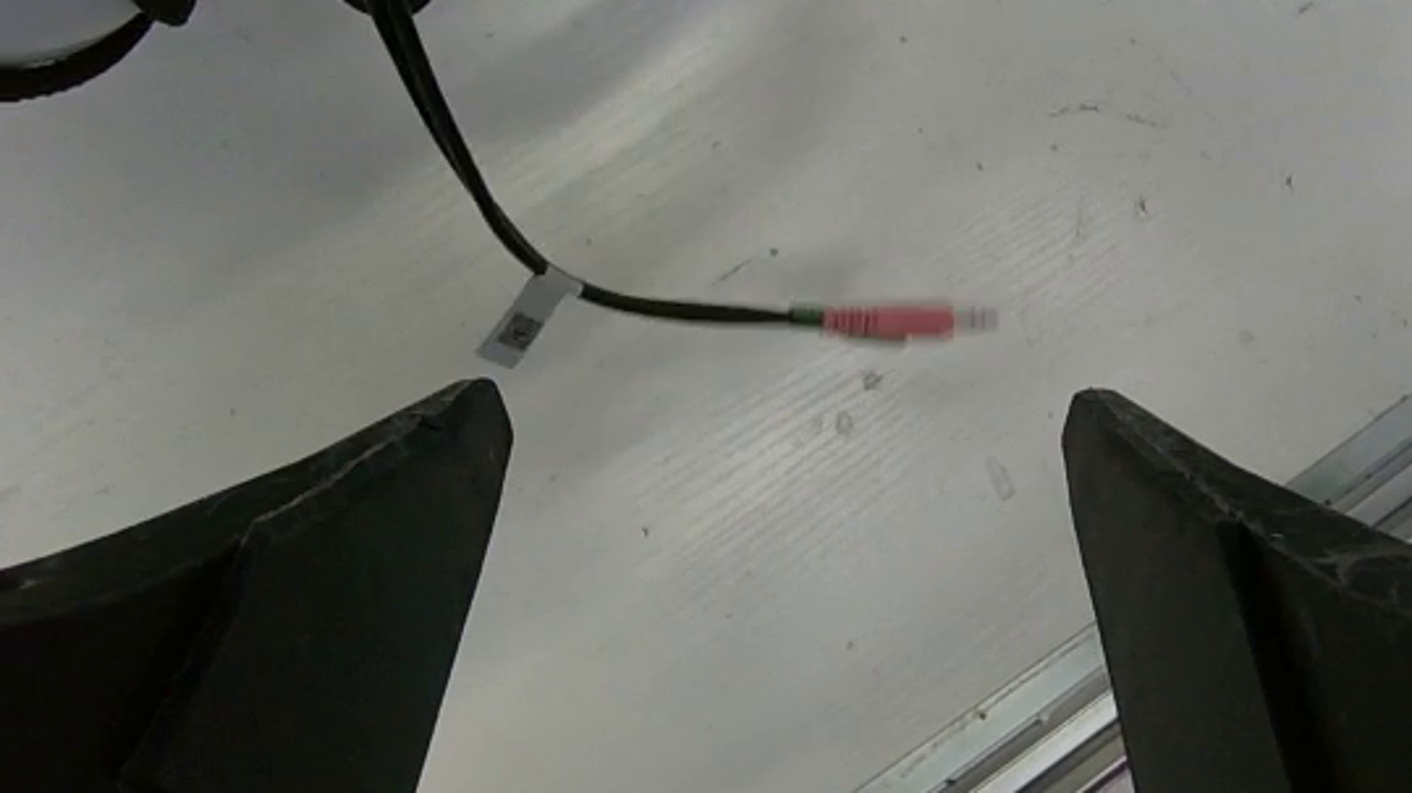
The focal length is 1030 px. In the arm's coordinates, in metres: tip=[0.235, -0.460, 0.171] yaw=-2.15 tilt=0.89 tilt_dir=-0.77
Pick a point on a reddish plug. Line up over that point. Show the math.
Reddish plug: at (891, 320)
Spot straight below the gripper: (689, 344)
Gap right in the picture ~ 0.060 m
Gap up in the picture ~ 0.006 m
Picture right, in the arm's axes = (cos(yaw), sin(yaw)) = (cos(-2.15), sin(-2.15)) = (-0.547, -0.837)
Picture up, in the arm's axes = (-sin(yaw), cos(yaw)) = (0.837, -0.547)
Move = gap right * picture right + gap up * picture up = 0.060 * (-0.547, -0.837) + 0.006 * (0.837, -0.547) = (-0.028, -0.054) m
Target = tip + move = (0.235, -0.460) + (-0.028, -0.054) = (0.207, -0.514) m
Distance to move = sqrt((-0.028)**2 + (-0.054)**2) = 0.061 m
Lined up already (within 0.02 m)? 0.061 >= 0.02, so no
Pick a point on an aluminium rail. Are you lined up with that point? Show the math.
Aluminium rail: at (1059, 702)
Spot straight below the gripper: (689, 344)
Gap right in the picture ~ 0.117 m
Gap up in the picture ~ -0.117 m
Picture right, in the arm's axes = (cos(yaw), sin(yaw)) = (cos(-2.15), sin(-2.15)) = (-0.547, -0.837)
Picture up, in the arm's axes = (-sin(yaw), cos(yaw)) = (0.837, -0.547)
Move = gap right * picture right + gap up * picture up = 0.117 * (-0.547, -0.837) + (-0.117) * (0.837, -0.547) = (-0.162, -0.034) m
Target = tip + move = (0.235, -0.460) + (-0.162, -0.034) = (0.073, -0.494) m
Distance to move = sqrt((-0.162)**2 + (-0.034)**2) = 0.166 m
Lined up (within 0.02 m)? 0.166 >= 0.02, so no
